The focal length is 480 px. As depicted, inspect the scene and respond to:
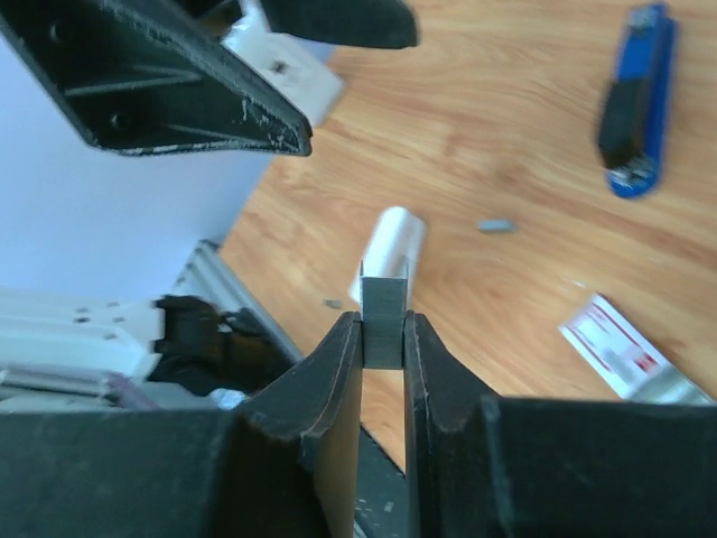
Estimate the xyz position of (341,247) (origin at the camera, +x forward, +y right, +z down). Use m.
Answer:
(0.567, -0.019, -0.026)

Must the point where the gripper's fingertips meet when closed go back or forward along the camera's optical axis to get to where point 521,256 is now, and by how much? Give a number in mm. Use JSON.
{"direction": "forward", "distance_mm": 253}

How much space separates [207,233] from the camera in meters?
0.810

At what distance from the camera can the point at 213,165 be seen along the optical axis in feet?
2.517

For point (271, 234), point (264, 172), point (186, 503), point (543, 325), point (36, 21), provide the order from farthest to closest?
1. point (264, 172)
2. point (271, 234)
3. point (543, 325)
4. point (36, 21)
5. point (186, 503)

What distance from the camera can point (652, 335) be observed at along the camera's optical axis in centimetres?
31.6

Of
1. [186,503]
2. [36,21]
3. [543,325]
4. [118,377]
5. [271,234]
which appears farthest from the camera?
[118,377]

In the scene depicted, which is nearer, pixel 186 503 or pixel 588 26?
pixel 186 503

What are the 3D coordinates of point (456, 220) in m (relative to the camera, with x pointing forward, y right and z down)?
(0.463, 0.096, -0.047)

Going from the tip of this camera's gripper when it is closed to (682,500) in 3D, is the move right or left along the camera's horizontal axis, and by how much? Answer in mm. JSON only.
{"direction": "right", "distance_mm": 19}

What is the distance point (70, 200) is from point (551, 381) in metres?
0.656

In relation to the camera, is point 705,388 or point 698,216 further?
point 698,216

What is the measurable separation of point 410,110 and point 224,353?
0.343 metres

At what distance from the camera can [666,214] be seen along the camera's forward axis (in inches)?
13.12

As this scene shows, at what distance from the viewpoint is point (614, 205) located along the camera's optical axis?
14.22 inches

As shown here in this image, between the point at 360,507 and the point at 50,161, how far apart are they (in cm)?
58.0

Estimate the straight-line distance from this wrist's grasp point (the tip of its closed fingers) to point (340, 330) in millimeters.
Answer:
24

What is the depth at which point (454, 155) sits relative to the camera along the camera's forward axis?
1.611 feet

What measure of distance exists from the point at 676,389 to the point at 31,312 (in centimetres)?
48.9

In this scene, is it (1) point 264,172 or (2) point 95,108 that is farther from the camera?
(1) point 264,172

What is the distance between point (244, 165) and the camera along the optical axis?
795mm

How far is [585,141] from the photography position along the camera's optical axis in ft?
1.292

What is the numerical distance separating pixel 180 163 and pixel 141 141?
2.004ft

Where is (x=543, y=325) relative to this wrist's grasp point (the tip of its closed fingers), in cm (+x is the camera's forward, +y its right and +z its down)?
(22.1, 14.5, 2.7)

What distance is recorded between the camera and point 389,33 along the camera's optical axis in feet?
0.581

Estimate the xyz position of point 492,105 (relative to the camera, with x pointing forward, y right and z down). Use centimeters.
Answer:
(47.6, 13.5, -16.4)
